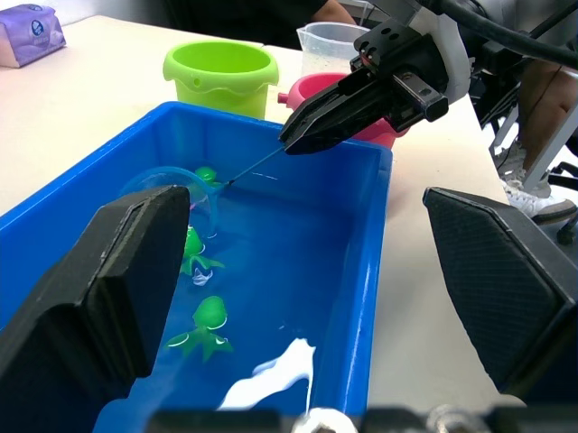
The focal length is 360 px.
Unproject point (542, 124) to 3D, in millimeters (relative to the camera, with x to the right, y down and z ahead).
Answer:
(826, -301, 1134)

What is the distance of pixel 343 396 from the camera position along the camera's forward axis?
0.13 metres

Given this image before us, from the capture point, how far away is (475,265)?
7.5 centimetres

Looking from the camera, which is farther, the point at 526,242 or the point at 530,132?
the point at 530,132

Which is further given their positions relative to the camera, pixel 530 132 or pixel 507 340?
pixel 530 132

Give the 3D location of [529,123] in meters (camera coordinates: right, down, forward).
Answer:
(0.821, -0.318, 1.187)

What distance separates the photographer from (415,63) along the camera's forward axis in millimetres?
203

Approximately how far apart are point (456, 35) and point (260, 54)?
0.780 feet

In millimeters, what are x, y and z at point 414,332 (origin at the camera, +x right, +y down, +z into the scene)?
(83, 76, 232)

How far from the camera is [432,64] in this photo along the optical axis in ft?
0.67

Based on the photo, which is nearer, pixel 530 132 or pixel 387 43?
pixel 387 43

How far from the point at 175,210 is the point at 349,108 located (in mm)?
160

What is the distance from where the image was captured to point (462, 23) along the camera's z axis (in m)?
0.16

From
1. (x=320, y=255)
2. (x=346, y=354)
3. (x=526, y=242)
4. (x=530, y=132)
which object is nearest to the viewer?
(x=526, y=242)

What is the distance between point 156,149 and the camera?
296mm

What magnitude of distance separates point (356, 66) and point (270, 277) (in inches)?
6.03

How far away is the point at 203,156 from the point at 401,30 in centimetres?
19.4

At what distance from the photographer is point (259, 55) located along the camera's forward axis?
1.252ft

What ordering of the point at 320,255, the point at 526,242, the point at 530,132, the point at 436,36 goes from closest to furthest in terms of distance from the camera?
1. the point at 526,242
2. the point at 436,36
3. the point at 320,255
4. the point at 530,132

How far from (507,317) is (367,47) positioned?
187 millimetres

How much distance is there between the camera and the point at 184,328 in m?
0.21

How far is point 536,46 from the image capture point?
156 mm
